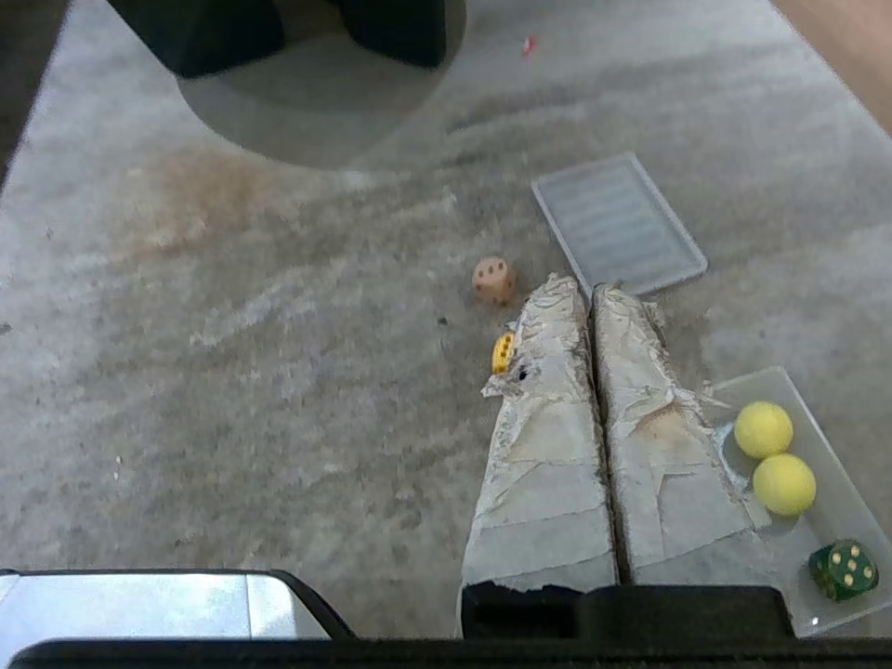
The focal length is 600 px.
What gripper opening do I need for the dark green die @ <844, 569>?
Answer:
approx. 6.2 centimetres
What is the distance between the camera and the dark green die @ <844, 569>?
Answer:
approx. 61.1 centimetres
